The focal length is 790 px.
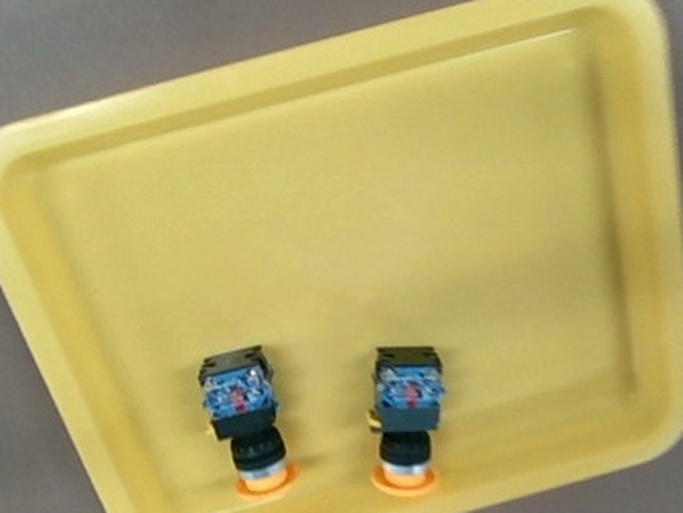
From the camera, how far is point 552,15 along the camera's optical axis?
37.8cm

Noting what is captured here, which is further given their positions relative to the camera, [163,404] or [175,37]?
[163,404]

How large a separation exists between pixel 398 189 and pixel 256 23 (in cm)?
10.5

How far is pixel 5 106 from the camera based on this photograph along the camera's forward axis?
392mm

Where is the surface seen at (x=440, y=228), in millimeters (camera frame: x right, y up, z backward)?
(53, 15, -420)

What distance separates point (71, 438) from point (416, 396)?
185mm

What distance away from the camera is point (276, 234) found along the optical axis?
415 mm

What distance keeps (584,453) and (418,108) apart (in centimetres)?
21.6

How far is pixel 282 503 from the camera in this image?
457 mm

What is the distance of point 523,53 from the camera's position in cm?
39.8

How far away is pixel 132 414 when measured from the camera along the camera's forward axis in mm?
438

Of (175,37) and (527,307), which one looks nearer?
(175,37)

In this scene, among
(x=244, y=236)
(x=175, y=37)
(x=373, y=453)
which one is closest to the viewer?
(x=175, y=37)

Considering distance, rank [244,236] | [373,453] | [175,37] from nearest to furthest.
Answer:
[175,37], [244,236], [373,453]

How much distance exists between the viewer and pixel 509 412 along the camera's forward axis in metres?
0.453

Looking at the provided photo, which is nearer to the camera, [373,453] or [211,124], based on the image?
[211,124]

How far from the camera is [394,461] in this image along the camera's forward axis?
427 mm

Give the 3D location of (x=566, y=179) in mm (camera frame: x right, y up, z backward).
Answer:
(119, 40, -416)

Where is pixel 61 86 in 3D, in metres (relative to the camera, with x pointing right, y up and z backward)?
(-0.132, 0.080, -0.391)

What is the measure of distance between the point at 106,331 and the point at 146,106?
0.123 metres

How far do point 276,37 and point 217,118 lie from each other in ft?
0.157

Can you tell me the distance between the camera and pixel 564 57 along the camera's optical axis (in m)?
0.399
